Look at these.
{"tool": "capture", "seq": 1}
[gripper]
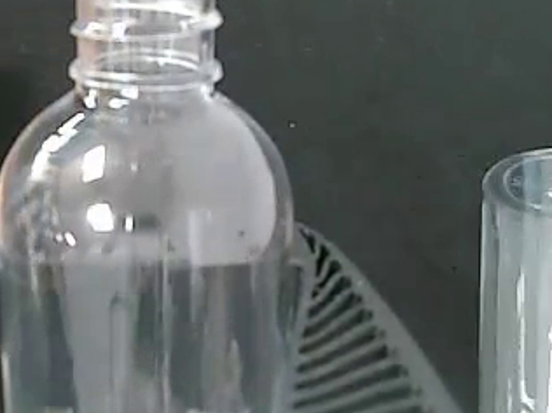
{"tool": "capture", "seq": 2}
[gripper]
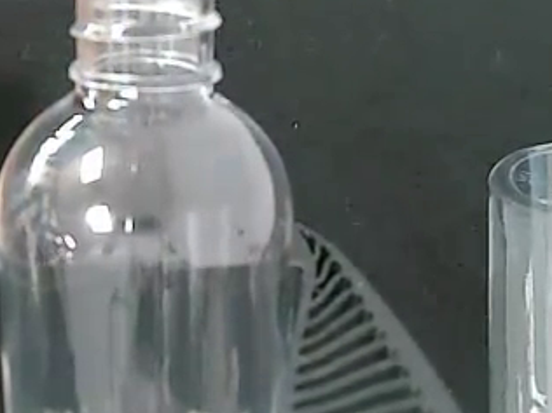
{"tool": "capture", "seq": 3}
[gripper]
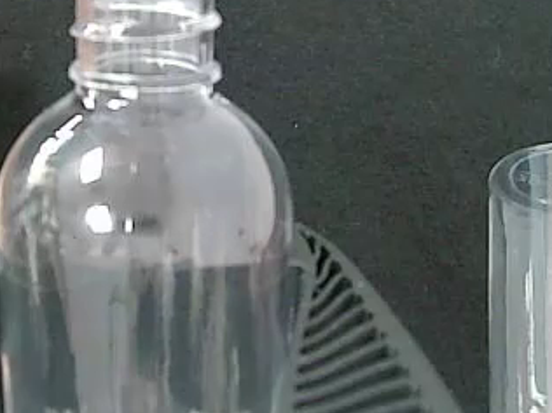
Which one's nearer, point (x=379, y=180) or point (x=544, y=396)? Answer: point (x=544, y=396)
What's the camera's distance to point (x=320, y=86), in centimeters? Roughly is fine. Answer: 28 centimeters
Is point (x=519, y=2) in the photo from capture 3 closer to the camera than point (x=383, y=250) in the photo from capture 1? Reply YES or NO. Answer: NO
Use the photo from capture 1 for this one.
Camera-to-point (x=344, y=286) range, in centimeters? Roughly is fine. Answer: 13 centimeters
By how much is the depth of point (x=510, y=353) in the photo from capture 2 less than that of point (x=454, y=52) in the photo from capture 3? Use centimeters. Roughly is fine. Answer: 7 centimeters
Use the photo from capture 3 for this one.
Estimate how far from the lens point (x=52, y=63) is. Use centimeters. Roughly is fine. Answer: 27 centimeters
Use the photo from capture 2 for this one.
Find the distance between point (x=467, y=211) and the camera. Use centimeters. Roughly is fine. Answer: 26 centimeters
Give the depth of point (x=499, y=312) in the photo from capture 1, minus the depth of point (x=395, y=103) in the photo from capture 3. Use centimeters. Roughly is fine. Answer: -5 centimeters
